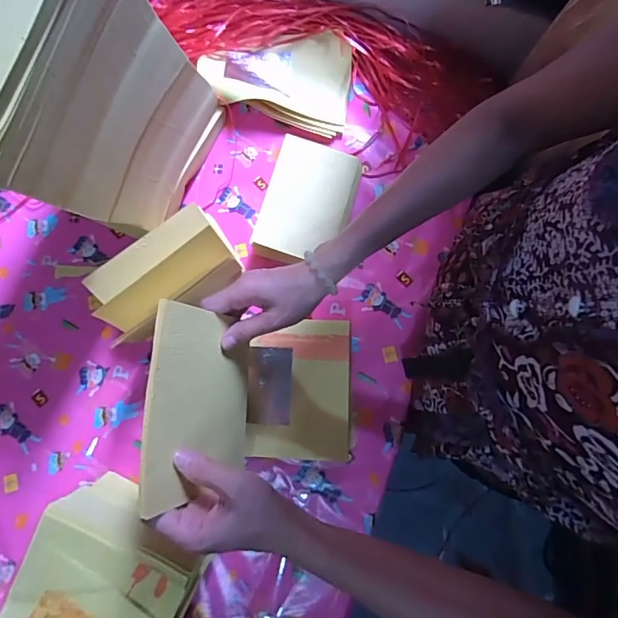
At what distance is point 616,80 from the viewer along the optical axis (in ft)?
1.022

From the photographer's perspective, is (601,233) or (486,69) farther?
(486,69)

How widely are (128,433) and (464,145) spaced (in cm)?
55.4

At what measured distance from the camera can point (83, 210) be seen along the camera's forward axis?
1.514 ft

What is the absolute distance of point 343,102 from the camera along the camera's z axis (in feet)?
2.210

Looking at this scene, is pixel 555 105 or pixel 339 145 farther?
pixel 339 145

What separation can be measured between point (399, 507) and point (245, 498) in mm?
1042

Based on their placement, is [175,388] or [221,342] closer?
[175,388]

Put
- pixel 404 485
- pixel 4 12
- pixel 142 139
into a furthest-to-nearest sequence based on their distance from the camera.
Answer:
pixel 404 485 > pixel 142 139 > pixel 4 12

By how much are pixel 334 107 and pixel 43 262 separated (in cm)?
49.9

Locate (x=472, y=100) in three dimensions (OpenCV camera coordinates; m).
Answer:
(0.251, -0.322, 0.646)

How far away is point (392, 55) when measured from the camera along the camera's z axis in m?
0.625

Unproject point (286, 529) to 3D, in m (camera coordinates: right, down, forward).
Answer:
(-0.018, 0.167, 0.394)

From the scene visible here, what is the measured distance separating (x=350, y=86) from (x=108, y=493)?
64.2cm

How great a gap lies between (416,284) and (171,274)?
34.0 cm

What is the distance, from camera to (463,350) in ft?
1.532

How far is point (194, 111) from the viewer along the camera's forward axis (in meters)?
0.586

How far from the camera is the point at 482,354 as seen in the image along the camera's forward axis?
1.184 ft

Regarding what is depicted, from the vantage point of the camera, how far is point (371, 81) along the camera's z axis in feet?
2.150

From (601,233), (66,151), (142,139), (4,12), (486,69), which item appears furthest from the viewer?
(486,69)

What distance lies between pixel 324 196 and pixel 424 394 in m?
0.283

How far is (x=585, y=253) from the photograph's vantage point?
10.37 inches

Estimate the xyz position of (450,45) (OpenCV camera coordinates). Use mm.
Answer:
(221, -414, 644)
